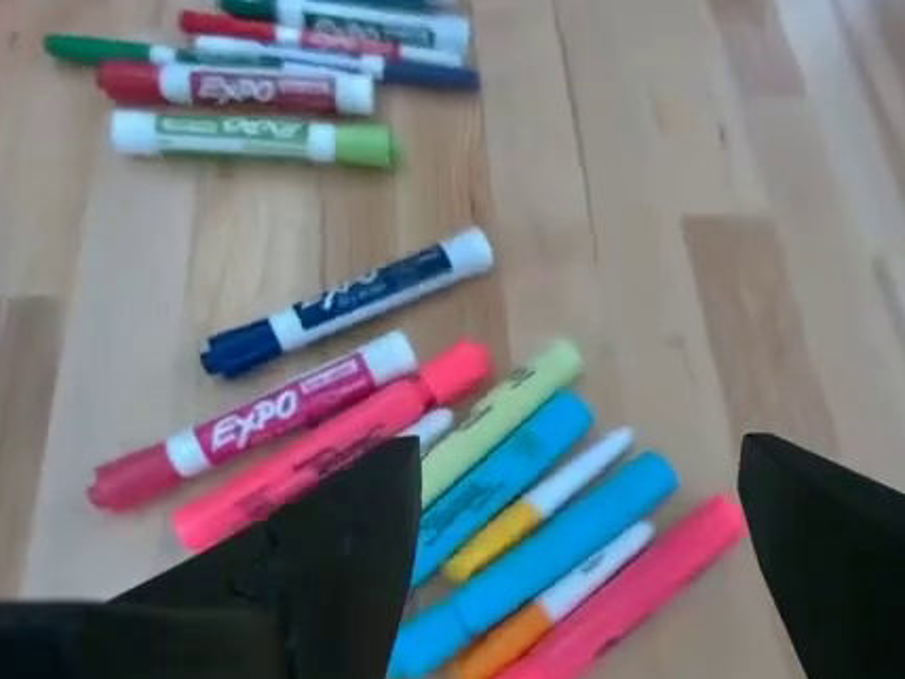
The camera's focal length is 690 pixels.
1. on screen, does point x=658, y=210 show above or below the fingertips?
Above.
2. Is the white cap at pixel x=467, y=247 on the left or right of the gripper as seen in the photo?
Left.
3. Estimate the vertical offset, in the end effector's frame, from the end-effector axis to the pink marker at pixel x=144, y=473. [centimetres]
6 centimetres down.
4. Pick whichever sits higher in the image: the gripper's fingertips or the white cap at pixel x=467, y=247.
The white cap at pixel x=467, y=247.
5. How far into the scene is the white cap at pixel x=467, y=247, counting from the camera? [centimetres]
Around 28 centimetres.
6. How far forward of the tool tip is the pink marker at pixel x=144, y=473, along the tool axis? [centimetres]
Around 11 centimetres.
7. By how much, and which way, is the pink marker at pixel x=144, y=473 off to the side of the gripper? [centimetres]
14 centimetres left.
